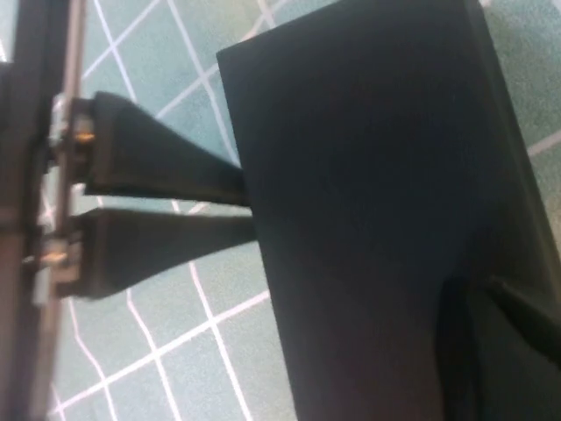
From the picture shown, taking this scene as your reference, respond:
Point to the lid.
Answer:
(377, 202)

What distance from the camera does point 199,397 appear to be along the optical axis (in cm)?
24.3

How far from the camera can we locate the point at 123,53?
259 millimetres

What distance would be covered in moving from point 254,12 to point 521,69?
103 mm

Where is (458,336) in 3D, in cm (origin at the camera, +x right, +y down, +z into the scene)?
(3.5, 2.2, 10.4)

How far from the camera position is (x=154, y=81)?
241 millimetres

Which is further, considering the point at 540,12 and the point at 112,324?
the point at 112,324

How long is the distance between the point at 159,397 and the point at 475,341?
0.654 feet

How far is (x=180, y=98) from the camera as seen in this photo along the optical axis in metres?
0.233

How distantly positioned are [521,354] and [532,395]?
0.49 inches

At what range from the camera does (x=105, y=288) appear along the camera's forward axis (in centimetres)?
15.3

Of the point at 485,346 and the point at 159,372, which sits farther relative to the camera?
the point at 159,372

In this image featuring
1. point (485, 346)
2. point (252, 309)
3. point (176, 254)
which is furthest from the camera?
point (252, 309)

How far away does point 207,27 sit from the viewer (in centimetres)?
22.5

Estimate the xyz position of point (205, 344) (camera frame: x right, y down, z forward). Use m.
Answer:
(-0.033, 0.056, 0.242)

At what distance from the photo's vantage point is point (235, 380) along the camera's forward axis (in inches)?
9.18

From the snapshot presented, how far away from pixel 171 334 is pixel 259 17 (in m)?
0.147

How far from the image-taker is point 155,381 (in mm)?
257
